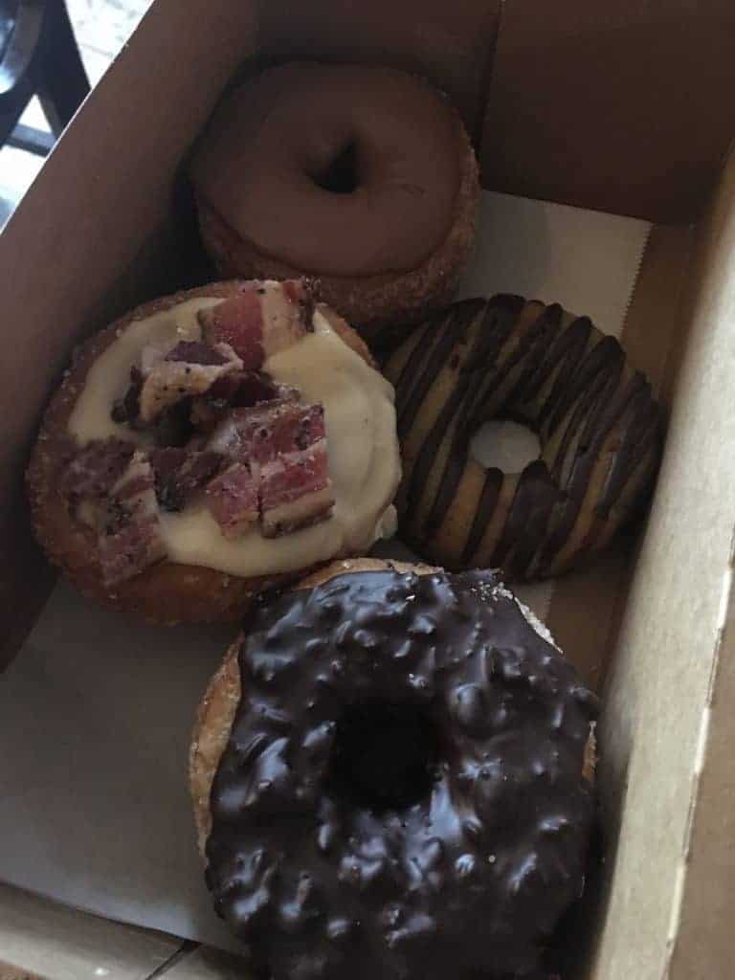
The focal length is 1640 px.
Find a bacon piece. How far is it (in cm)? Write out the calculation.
Position in the image: (281, 461)
Edge pixels: (256, 408), (311, 523)
Span in the image = √((311 − 256)² + (523 − 408)²) = 127 px
True span ≈ 3.3 cm
Depth = focal length × true span / span in the image = 1640 × 3.3 / 127 = 42.6 cm
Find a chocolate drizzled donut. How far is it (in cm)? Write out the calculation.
Position in the image: (532, 395)
Edge pixels: (489, 300), (549, 573)
Span in the image = √((549 − 489)² + (573 − 300)²) = 280 px
True span ≈ 8.0 cm
Depth = focal length × true span / span in the image = 1640 × 8.0 / 280 = 46.9 cm
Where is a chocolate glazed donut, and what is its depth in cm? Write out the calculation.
Position in the image: (341, 189)
Edge pixels: (206, 129), (471, 245)
Span in the image = √((471 − 206)² + (245 − 129)²) = 289 px
True span ≈ 8.2 cm
Depth = focal length × true span / span in the image = 1640 × 8.2 / 289 = 46.5 cm
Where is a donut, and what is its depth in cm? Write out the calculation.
Position in the image: (212, 451)
Edge pixels: (39, 539), (374, 368)
Span in the image = √((374 − 39)² + (539 − 368)²) = 376 px
True span ≈ 9.7 cm
Depth = focal length × true span / span in the image = 1640 × 9.7 / 376 = 42.3 cm
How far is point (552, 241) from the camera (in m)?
0.522
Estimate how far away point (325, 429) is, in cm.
42.9
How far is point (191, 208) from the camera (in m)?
0.486
